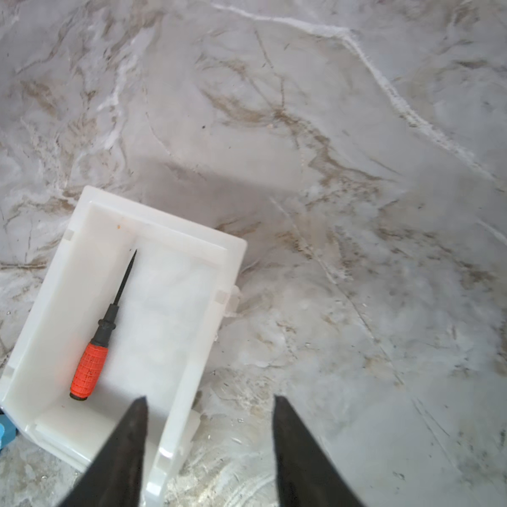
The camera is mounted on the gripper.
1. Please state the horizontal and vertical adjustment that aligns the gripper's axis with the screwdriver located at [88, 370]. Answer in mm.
Shift 102 mm to the left and 97 mm down.
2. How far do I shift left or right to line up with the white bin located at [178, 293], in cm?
Probably 3.1 cm to the left.
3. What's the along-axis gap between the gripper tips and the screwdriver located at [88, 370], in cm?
Approx. 10.5 cm.
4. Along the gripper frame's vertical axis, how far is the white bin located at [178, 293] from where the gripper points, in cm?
The TCP, moving up or down in the tool frame to center on the white bin located at [178, 293], needs to go 5.4 cm down.
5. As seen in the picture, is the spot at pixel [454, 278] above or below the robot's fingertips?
The spot at pixel [454, 278] appears above the robot's fingertips in the picture.
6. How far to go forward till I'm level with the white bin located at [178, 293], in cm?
14.7 cm or so.
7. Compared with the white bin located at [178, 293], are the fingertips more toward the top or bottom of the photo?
The fingertips are closer to the bottom edge than the white bin located at [178, 293].
